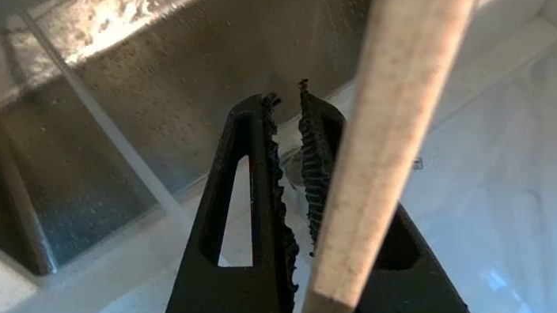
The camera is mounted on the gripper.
The z-distance from the camera to pixel (x=155, y=111) is 547 millimetres.
The depth of pixel (x=127, y=3) is 540 millimetres.
Of pixel (x=34, y=245) and pixel (x=160, y=9), nearest the camera position is pixel (x=34, y=245).
The estimated depth of pixel (x=81, y=141) from the camera is 514 millimetres.
By my estimate, pixel (x=481, y=279) is 521 millimetres from the camera.
The vector from pixel (x=127, y=3) to pixel (x=155, y=111) has a length of 122 millimetres.
